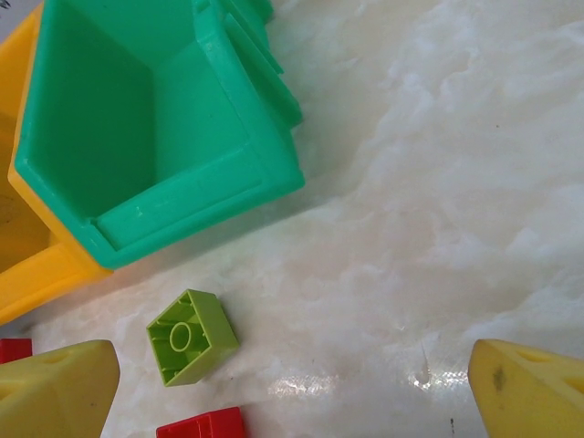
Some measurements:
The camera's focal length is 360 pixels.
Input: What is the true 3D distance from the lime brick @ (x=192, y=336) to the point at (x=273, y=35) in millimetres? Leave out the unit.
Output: 188
